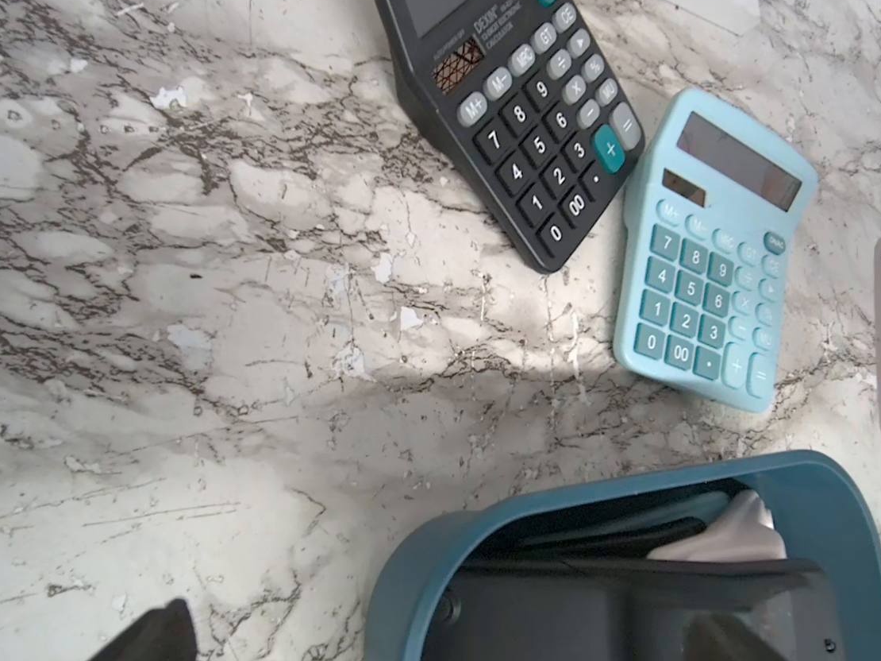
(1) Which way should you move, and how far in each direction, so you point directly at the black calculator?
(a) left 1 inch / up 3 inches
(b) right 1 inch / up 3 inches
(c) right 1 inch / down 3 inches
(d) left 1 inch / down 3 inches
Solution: (b) right 1 inch / up 3 inches
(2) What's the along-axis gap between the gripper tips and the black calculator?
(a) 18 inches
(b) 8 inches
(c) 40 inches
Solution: (b) 8 inches
